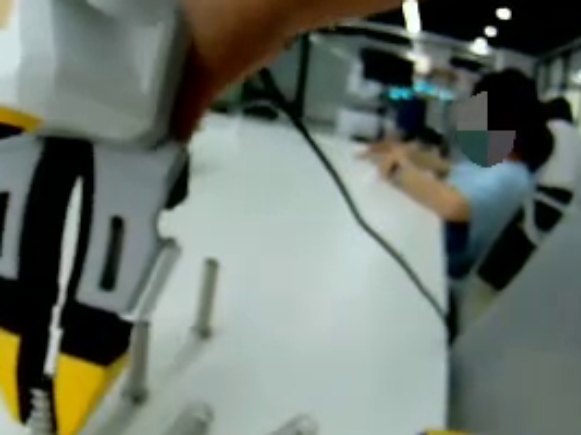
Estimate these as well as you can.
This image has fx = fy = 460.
How do the surface at <96, 188> and the surface at <464, 220> compare, which is closer to the camera?
Answer:
surface at <96, 188>
How do the surface at <38, 431> and the surface at <183, 268> compare, which is closer to the camera?
Answer:
surface at <38, 431>
How do the surface at <312, 375> and the surface at <473, 240> compare, which is closer to the camera?
Answer:
surface at <312, 375>
What's the camera depth reading for the surface at <353, 294> in cm? A rough figure will do. Digits only.
Answer:
45
How far is it from the surface at <38, 431> over to the surface at <464, 220> in cm? A rough figure will do. Digits only.
Answer:
83
